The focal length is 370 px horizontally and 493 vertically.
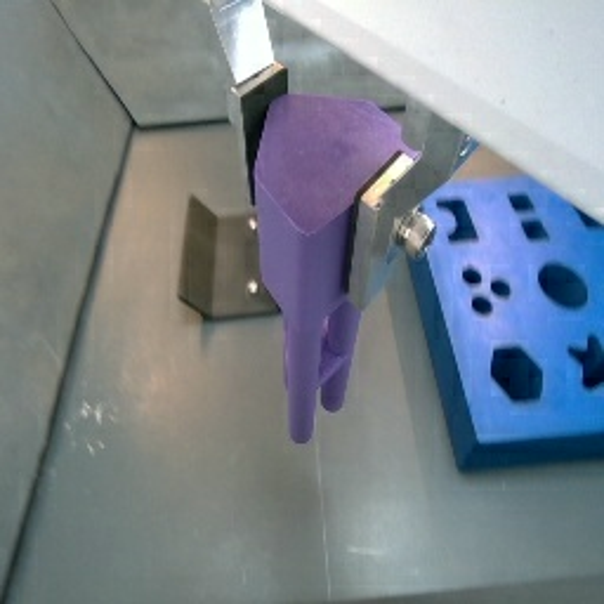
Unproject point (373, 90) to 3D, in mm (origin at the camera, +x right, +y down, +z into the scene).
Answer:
(123, -248, 573)

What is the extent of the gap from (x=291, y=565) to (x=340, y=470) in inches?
2.77

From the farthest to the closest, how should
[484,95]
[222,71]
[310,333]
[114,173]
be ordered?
[222,71] > [114,173] > [310,333] > [484,95]

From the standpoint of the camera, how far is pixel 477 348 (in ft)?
1.034

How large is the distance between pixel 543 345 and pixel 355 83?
0.401 m

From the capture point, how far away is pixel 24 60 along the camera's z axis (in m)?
0.451

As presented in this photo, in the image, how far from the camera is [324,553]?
0.291 meters

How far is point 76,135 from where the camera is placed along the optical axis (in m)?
0.482

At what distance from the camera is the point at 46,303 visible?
0.378m

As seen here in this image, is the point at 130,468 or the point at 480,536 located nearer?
the point at 480,536

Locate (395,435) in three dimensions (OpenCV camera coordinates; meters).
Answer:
(0.091, 0.091, 0.334)

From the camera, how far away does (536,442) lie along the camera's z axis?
0.285 meters

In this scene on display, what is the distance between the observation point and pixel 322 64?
56.8 cm

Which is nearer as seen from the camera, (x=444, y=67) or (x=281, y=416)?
(x=444, y=67)

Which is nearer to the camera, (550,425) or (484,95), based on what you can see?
(484,95)

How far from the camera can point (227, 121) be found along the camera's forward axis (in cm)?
57.8

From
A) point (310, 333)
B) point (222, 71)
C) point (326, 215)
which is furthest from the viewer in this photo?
point (222, 71)

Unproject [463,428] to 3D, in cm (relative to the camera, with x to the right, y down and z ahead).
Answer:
(13.9, 7.8, 30.2)

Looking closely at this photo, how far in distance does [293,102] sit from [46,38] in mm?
528

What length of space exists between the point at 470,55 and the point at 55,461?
39.5 centimetres

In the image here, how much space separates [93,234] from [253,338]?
9.14 inches

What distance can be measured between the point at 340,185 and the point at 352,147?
1.5 centimetres

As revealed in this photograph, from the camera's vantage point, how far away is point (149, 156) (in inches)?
21.36
